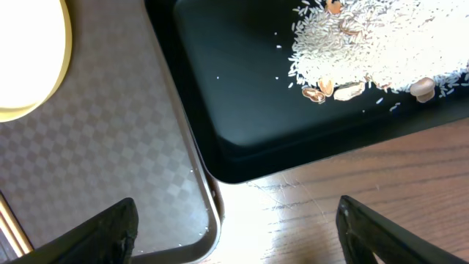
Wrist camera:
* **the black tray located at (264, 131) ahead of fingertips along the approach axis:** 143 millimetres
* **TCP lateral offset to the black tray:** 31 millimetres right
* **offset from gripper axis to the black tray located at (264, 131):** 31 millimetres right and 28 millimetres down
